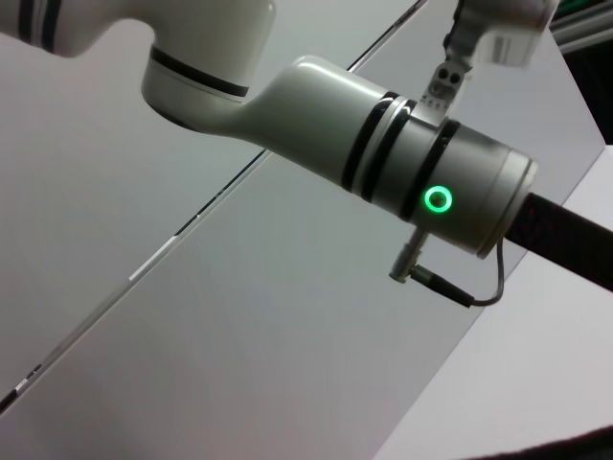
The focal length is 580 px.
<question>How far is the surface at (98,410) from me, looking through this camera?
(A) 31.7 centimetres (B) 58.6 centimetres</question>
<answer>B</answer>
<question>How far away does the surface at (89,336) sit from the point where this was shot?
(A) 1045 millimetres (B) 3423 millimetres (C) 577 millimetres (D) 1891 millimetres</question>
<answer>C</answer>
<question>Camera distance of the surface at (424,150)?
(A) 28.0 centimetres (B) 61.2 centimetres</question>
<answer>A</answer>
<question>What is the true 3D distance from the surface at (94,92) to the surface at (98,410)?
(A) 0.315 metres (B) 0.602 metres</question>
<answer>A</answer>
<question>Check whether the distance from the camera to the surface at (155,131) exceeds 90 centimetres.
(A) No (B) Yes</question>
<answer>A</answer>
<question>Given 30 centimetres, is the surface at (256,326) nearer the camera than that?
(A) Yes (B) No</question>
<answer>B</answer>
